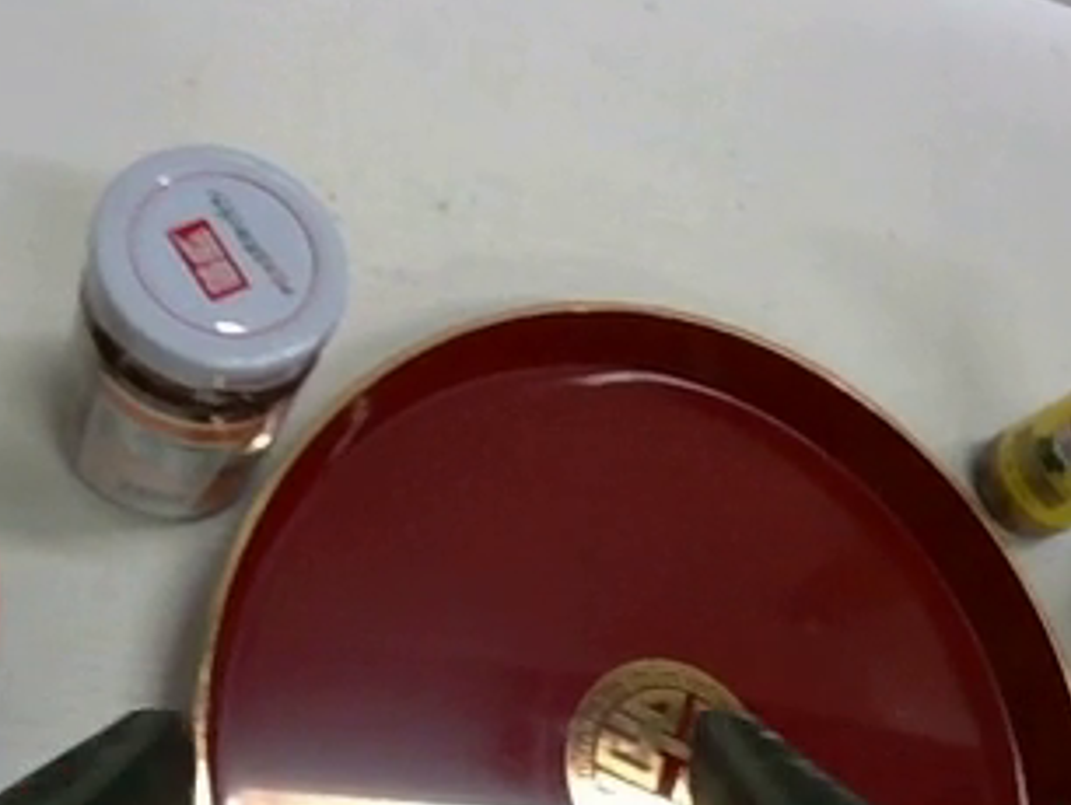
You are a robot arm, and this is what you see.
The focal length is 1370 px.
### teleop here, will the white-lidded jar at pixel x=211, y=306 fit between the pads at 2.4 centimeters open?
no

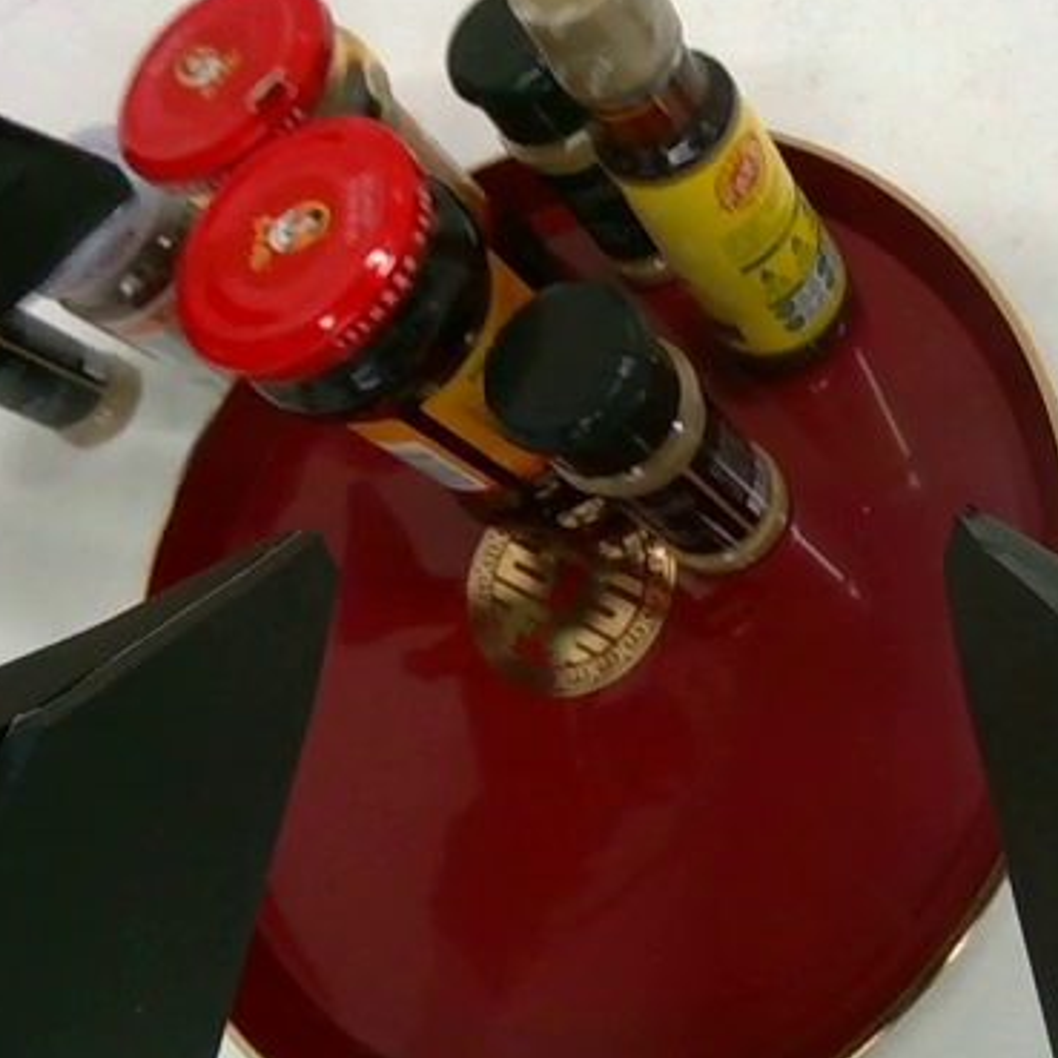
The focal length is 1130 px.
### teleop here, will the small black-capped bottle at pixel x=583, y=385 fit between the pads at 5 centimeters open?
yes

